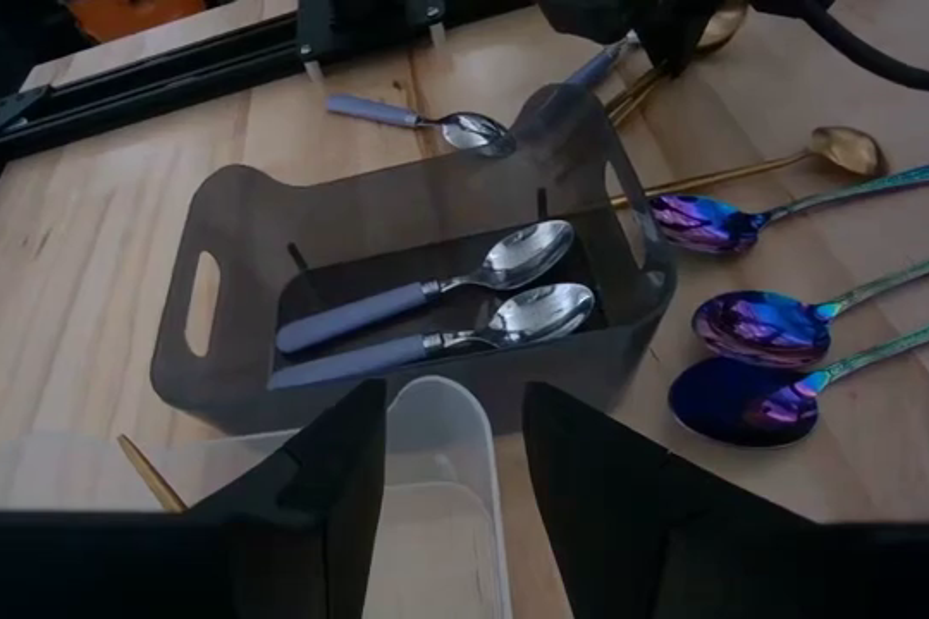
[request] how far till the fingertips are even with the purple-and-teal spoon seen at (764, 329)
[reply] 4.4in
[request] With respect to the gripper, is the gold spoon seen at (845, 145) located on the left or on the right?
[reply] right
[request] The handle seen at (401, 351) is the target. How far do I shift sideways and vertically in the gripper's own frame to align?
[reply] left by 0.7in; down by 2.1in
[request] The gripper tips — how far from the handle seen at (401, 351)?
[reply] 6.4in
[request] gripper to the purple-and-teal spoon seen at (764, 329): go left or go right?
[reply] right
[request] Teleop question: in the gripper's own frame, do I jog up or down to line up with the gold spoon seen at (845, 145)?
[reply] up
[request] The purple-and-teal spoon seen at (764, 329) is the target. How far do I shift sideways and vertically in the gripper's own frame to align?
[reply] right by 5.2in; down by 1.0in
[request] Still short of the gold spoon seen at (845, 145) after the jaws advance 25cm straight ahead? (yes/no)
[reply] no
